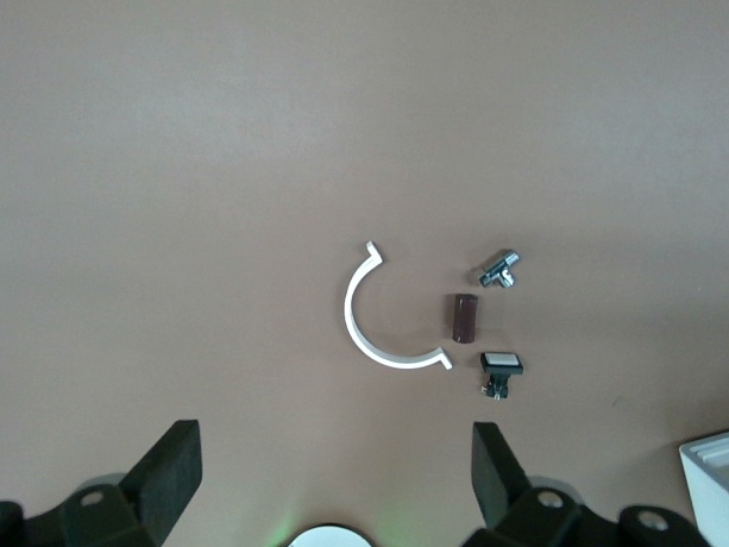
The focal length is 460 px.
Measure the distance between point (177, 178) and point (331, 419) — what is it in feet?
1.294

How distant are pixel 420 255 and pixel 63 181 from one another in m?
0.486

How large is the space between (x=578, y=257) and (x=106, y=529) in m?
0.611

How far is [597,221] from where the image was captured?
58.9 centimetres

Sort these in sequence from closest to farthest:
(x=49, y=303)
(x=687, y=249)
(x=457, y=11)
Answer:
(x=457, y=11), (x=687, y=249), (x=49, y=303)

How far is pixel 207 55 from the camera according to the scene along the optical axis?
1.862ft

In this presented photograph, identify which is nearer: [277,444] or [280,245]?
[280,245]

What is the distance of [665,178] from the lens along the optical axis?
573mm

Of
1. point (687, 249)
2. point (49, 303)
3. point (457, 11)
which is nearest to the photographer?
point (457, 11)

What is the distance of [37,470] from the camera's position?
713 millimetres

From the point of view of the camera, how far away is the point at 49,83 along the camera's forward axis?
1.917ft

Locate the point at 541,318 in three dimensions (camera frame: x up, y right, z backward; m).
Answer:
(-0.060, 0.239, -0.620)

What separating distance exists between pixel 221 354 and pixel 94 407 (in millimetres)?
219

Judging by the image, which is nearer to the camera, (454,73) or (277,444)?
(454,73)

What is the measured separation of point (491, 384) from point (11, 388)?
70.4 centimetres

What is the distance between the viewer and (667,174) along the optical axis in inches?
22.50

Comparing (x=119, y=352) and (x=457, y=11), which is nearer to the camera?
(x=457, y=11)

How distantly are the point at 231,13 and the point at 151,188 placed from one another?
24.1 cm

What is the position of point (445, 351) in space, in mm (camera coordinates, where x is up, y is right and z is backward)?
(-108, 112, -636)

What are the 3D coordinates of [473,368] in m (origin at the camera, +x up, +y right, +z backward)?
(-0.132, 0.152, -0.640)

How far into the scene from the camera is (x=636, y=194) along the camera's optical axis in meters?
0.579

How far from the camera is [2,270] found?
2.108 feet

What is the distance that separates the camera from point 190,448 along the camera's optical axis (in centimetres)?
14.4
